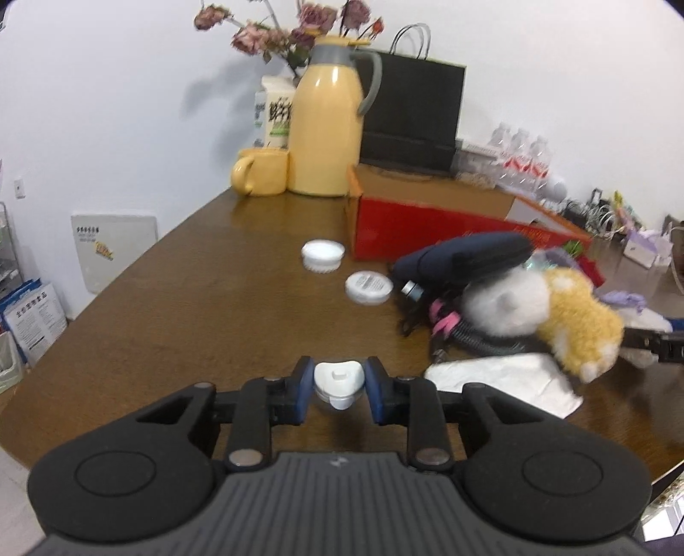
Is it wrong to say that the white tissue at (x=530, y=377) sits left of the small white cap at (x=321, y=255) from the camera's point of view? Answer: yes
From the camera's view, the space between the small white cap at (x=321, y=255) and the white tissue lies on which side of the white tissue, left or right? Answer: left
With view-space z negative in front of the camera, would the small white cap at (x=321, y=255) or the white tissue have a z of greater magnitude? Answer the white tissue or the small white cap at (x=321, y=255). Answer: the small white cap
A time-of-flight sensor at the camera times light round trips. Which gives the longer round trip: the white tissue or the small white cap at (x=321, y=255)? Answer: the small white cap
